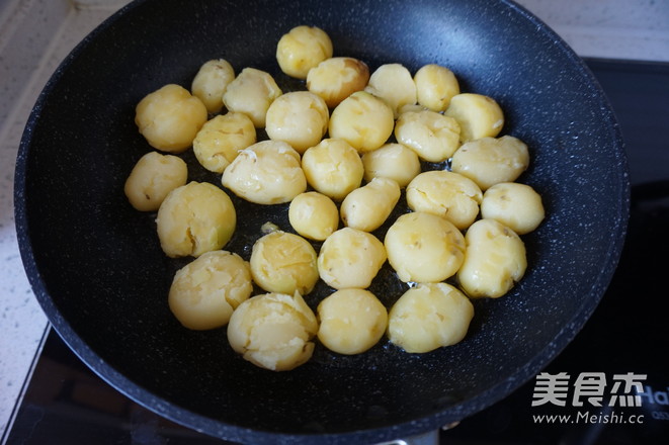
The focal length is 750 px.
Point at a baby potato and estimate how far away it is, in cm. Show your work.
Location: (273, 331)
Opposite edges: (228, 327), (315, 335)
Size in pixels = √((315 − 228)² + (335 − 327)²) = 87 px
Physical size ≈ 4.2 cm
Depth = focal length × physical size ÷ size in pixels = 750 × 4.2 ÷ 87 = 36.2 cm
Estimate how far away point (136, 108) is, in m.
0.438
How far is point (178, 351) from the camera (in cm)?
37.3
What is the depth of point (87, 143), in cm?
41.0
